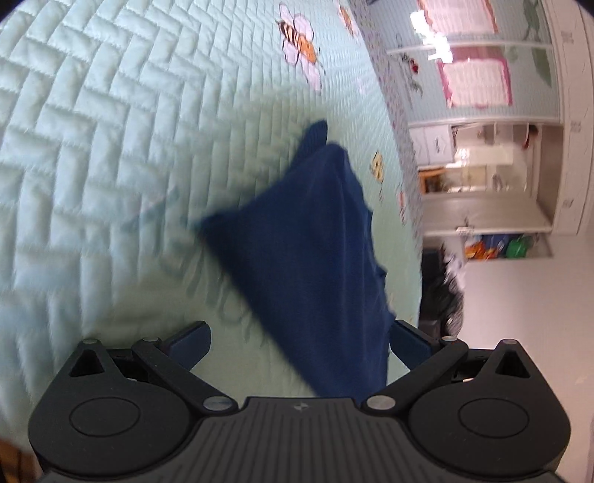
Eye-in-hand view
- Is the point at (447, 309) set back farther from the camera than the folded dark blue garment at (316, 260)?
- yes
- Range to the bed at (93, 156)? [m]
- ~0.081 m
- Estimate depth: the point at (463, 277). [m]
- ~2.106 m
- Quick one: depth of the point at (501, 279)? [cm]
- ~219.0 cm
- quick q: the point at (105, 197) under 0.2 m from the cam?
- yes
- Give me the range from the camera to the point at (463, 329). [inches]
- ~80.1 in
